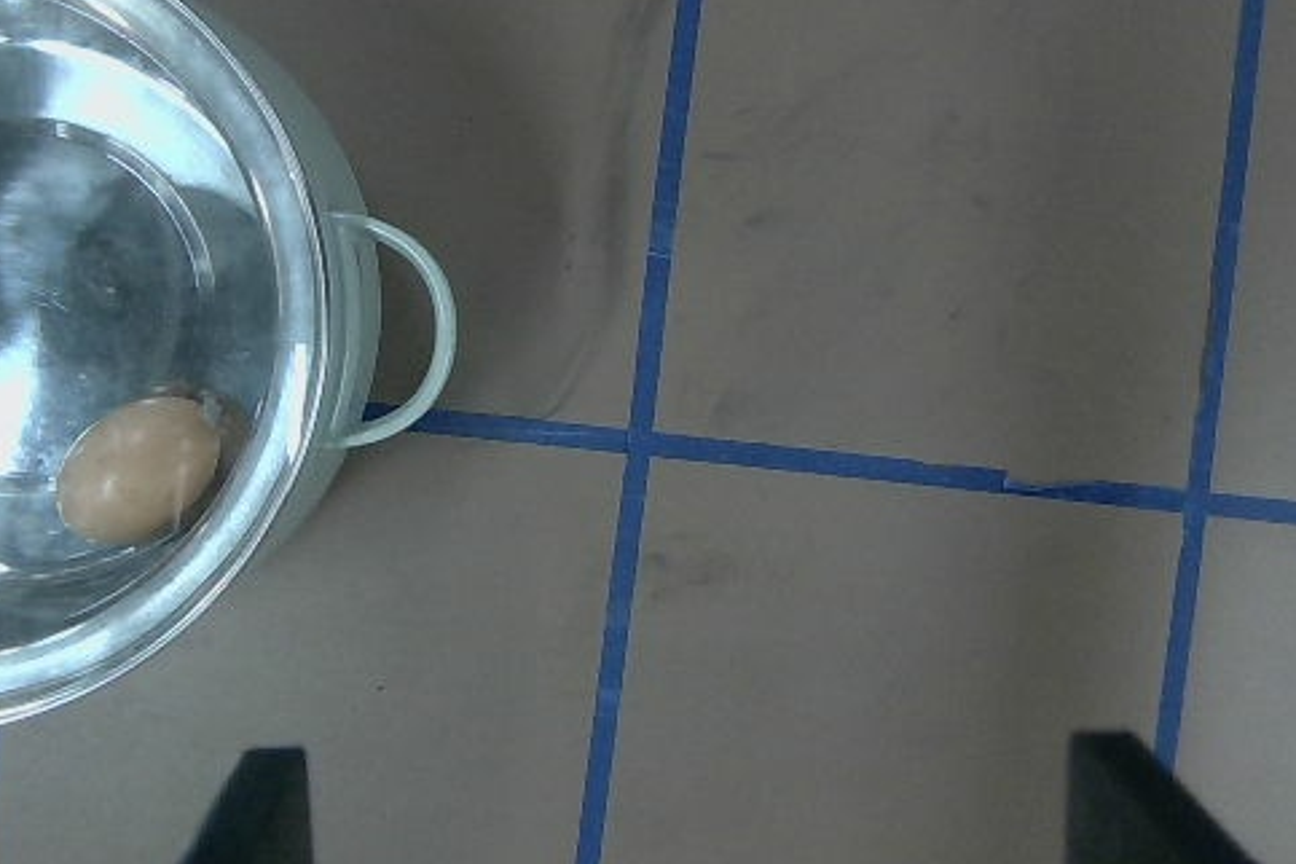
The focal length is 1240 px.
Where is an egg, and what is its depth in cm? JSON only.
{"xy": [140, 468], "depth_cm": 39.6}
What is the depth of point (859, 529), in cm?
50.8
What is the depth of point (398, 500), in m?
0.496
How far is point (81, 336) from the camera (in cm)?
43.1
